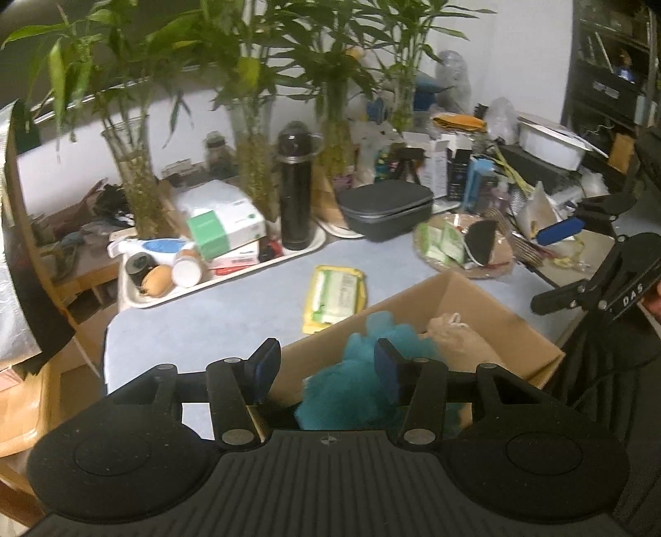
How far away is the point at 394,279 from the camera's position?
0.56 metres

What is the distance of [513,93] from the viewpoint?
102.4 centimetres

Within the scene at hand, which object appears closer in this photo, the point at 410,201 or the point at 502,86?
the point at 410,201

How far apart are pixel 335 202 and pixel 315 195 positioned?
51mm

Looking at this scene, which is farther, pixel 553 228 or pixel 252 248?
pixel 252 248

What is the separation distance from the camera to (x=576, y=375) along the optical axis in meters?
0.26

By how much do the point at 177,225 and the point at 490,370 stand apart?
23.35 inches

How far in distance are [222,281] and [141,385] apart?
1.573ft

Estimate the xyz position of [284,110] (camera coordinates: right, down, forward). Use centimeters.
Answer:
(-16.5, -62.1, 103.2)

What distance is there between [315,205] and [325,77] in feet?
1.00

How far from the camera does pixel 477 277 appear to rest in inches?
21.92

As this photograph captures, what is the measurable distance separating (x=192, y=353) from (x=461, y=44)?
1639 millimetres

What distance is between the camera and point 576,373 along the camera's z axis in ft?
0.84

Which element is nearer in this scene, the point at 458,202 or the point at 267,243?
the point at 267,243

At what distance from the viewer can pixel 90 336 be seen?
74.6cm

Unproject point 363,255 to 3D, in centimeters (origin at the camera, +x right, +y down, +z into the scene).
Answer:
(7.1, -3.9, 61.3)

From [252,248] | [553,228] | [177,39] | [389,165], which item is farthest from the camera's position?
[389,165]

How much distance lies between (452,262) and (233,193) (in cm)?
48.4

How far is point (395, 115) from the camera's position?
2.577ft

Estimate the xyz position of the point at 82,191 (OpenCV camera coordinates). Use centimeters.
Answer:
(-90.6, -30.5, 82.7)

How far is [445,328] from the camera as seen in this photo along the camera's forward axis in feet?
1.03

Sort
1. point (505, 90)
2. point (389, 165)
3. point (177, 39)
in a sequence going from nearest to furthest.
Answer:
point (177, 39), point (389, 165), point (505, 90)

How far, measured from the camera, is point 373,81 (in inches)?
26.87
